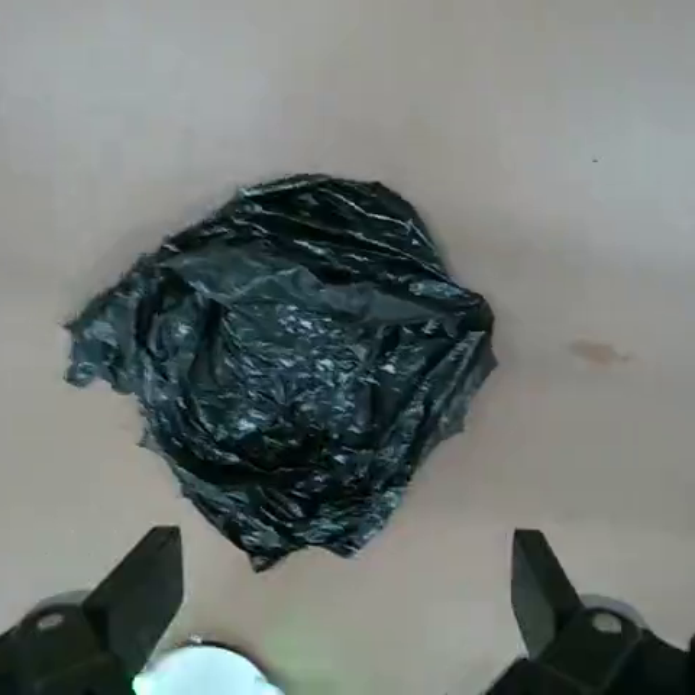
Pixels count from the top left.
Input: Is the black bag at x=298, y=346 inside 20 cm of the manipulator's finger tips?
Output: no
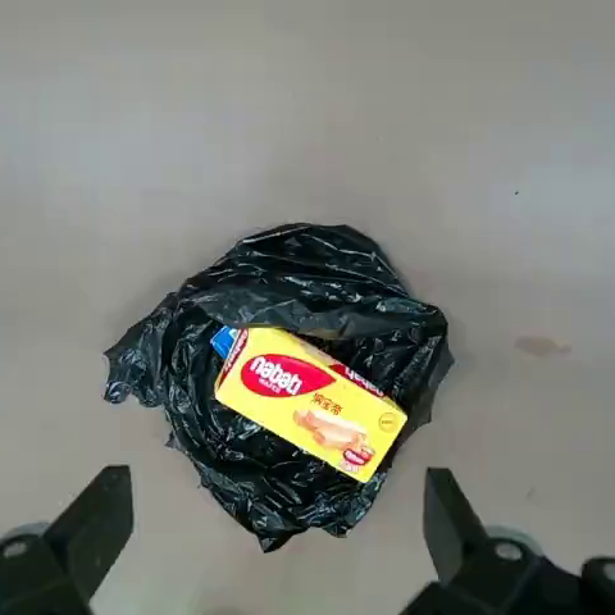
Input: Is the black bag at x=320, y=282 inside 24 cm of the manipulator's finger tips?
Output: no
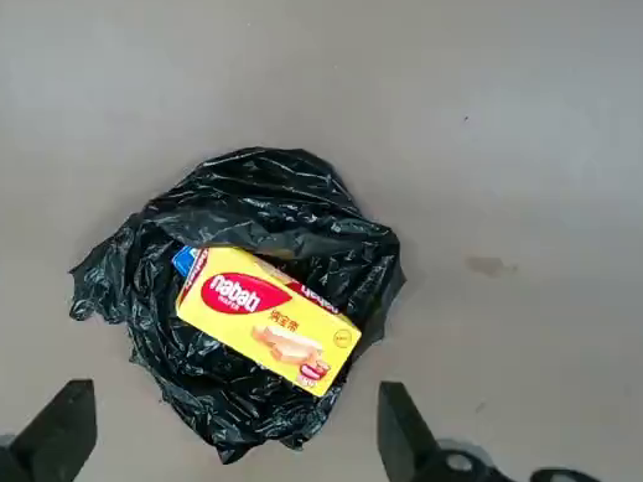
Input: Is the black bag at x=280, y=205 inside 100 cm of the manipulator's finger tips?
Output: yes
